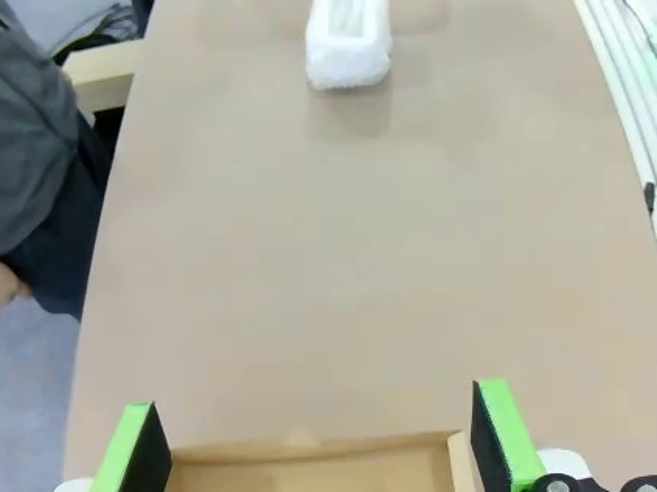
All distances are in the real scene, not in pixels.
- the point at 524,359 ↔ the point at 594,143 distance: 26.7 centimeters
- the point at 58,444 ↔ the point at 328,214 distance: 126.8 centimeters
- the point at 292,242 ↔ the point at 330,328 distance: 9.7 centimeters
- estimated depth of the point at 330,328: 51.9 centimeters
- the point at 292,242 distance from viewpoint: 56.2 centimeters
